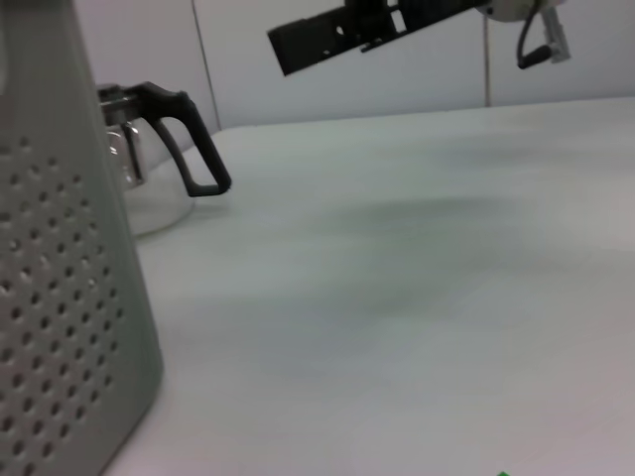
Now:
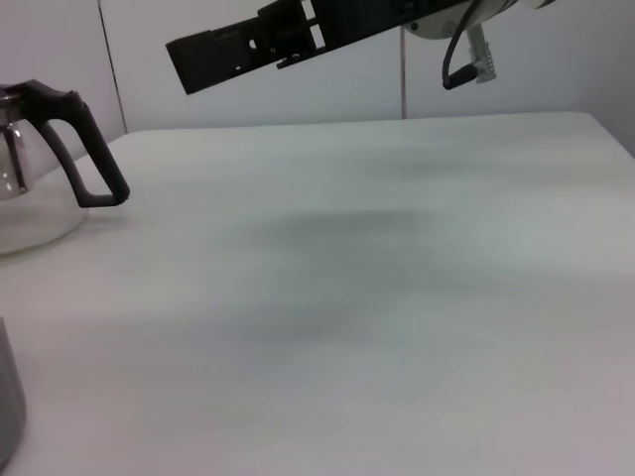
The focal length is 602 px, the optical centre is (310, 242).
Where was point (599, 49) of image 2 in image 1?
out of view
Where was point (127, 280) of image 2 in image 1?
[233, 259]
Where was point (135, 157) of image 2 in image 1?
[231, 152]
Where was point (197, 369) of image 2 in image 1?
[301, 332]
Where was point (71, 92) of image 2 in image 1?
[181, 92]
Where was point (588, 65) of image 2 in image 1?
out of view
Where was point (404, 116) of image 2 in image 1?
[487, 105]
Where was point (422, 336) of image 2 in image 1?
[506, 306]
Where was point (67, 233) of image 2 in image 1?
[178, 220]
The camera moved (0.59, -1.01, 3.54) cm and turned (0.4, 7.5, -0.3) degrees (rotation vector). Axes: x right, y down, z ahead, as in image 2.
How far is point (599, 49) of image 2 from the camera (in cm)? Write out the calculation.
In image 1: out of view, so can't triangulate
Depth by eye ≈ 71.3 cm
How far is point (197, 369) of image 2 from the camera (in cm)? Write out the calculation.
In image 1: (301, 332)
Lens distortion: small
Corrected for the turn = (301, 332) rotated by (-0.4, -7.5, 0.3) degrees = (221, 337)
Parallax in y = 337 - 369 = -32 px
Pixels from centre = 337 - 242 = 95 px
Depth = (focal length · move down - pixels from centre · move ahead) / parallax = (602 · (-1.01) - 95 · 3.54) / (-32) = (-608.02 - 336.3) / (-32) = -944.32 / (-32) = 29.5 cm
